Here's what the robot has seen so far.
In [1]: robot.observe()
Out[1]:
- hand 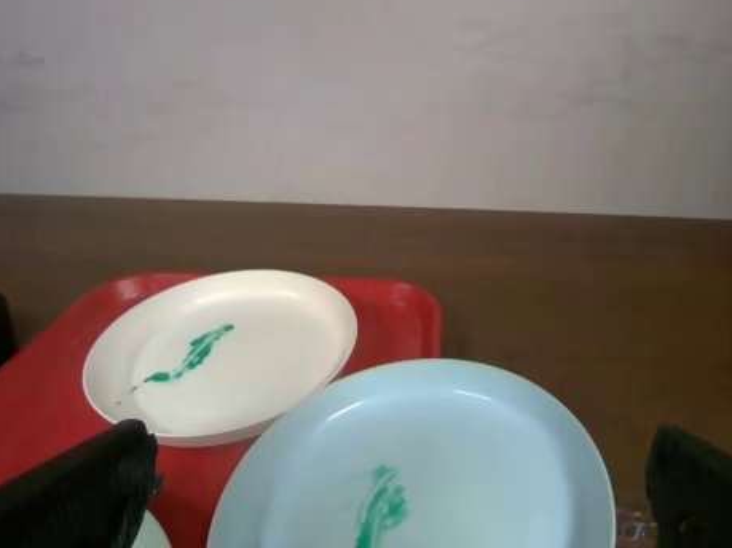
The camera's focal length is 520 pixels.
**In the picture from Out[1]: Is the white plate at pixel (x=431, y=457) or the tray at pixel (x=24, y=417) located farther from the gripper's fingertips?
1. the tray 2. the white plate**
1.

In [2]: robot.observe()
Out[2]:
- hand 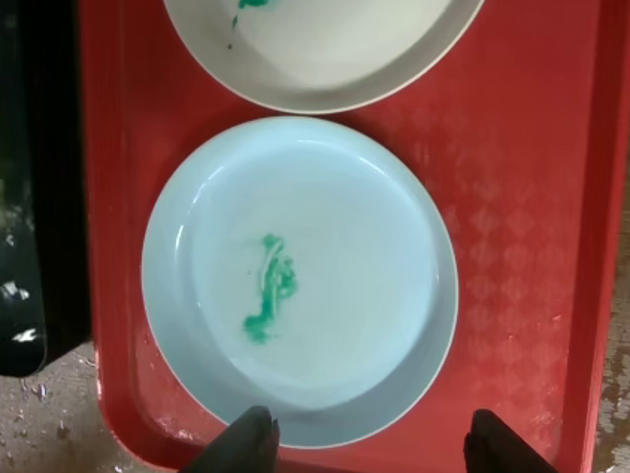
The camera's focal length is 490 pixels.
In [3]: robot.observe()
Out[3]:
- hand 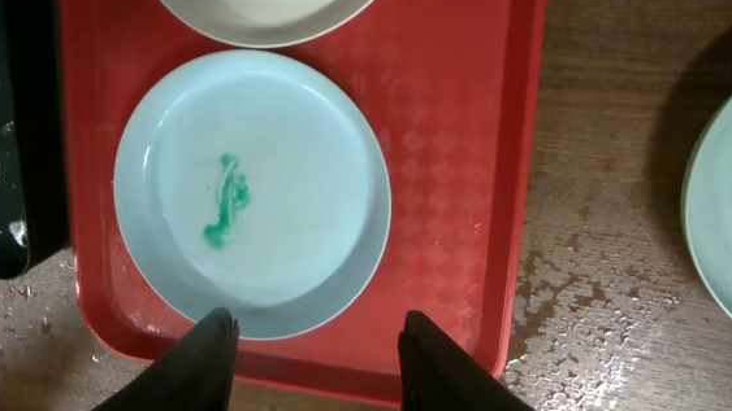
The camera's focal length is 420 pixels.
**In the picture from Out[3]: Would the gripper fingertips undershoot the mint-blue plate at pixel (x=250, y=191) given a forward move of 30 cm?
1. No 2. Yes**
1.

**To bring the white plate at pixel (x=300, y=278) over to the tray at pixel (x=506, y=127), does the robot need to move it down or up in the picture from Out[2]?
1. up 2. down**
1.

